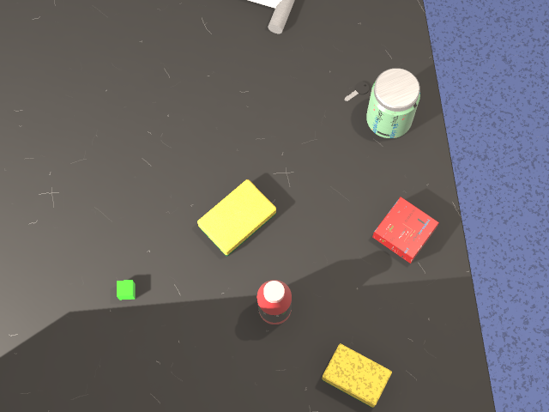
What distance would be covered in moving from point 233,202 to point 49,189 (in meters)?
0.31

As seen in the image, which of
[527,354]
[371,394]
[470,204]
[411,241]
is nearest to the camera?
[371,394]

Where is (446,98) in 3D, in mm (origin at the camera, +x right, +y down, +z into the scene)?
(468, -293, 2239)

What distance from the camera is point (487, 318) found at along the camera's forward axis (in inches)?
79.83

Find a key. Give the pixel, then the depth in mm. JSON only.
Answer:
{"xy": [358, 90], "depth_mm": 1411}

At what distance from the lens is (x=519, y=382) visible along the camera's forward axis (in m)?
1.97

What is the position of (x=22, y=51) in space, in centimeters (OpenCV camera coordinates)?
(-44.4, -27.3, 145.1)

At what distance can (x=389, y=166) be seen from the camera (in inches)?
53.74

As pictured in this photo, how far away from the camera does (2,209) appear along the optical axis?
4.422 feet

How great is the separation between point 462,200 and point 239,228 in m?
0.99

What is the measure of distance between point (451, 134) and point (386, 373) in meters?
1.12

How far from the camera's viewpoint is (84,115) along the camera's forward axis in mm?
1405

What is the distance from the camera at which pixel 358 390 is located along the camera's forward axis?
3.956 ft

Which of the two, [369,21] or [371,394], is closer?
[371,394]

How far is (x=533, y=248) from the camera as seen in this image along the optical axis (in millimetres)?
2089

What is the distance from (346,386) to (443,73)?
128.1cm

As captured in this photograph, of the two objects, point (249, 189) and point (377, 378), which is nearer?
point (377, 378)

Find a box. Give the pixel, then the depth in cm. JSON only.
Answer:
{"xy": [405, 229], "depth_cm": 129.5}

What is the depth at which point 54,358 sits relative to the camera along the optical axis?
1263 millimetres
